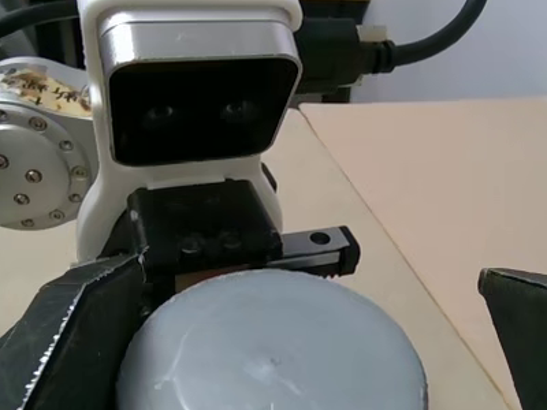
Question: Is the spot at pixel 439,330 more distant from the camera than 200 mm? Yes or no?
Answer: Yes.

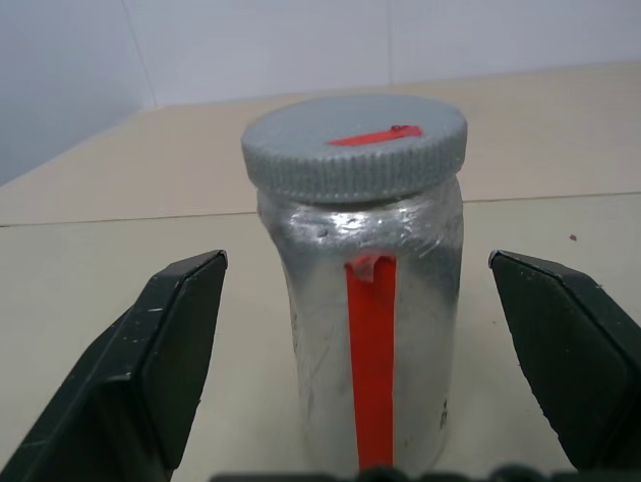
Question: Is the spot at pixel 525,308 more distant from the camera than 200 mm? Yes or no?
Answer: No.

